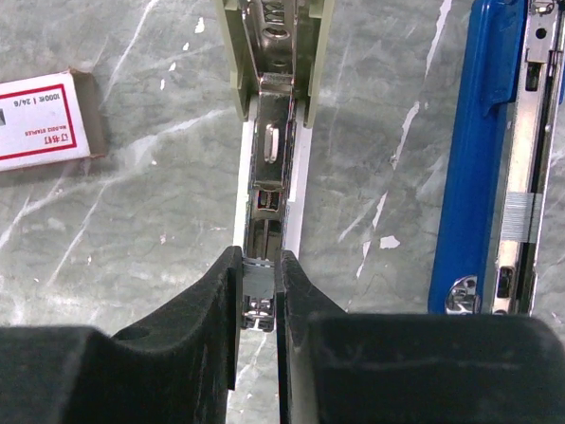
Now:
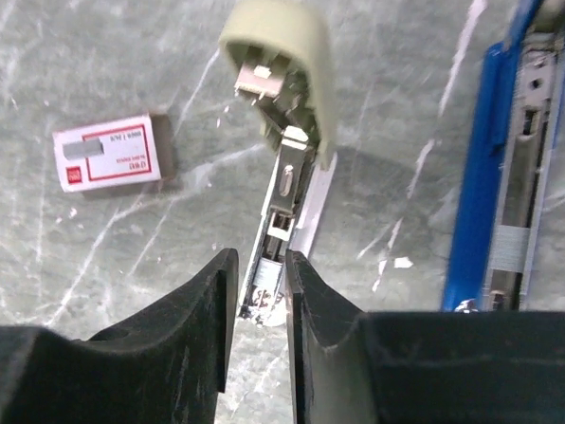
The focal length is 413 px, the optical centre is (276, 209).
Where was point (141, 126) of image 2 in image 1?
[59, 87]
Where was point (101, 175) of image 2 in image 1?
[3, 154]
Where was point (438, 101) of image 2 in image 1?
[423, 59]
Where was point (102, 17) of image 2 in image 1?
out of view
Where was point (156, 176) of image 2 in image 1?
[84, 153]
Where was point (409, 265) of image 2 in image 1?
[395, 244]
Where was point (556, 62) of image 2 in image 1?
[561, 9]
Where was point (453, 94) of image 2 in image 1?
[439, 50]
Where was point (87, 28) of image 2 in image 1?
out of view
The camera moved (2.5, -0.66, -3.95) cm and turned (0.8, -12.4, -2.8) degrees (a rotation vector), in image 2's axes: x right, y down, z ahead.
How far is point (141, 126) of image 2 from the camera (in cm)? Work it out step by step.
In image 1: (59, 87)
Lens distortion: small
With the camera's turn undone = (59, 87) rotated by (-0.8, 12.4, 2.8) degrees = (169, 95)
Disparity in y = 95 − 126 = -31 px
Pixels from centre = 95 − 209 = -114 px
Depth = (focal length × move down − pixels from centre × move ahead) / disparity = (413 × (-0.66) − (-114) × (-3.95)) / (-31) = (-272.58 − 450.3) / (-31) = -722.88 / (-31) = 23.3 cm
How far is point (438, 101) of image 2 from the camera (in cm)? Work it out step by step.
In image 1: (423, 59)
Lens distortion: small
With the camera's turn undone = (423, 59) rotated by (-0.8, 12.4, 2.8) degrees = (541, 60)
Disparity in x = 541 − 438 = 103 px
Pixels from centre = 541 − 276 = 265 px
Depth = (focal length × move right − pixels from centre × move ahead) / disparity = (413 × 2.5 − 265 × (-3.95)) / 103 = (1032.5 − (-1046.75)) / 103 = 2079.25 / 103 = 20.2 cm
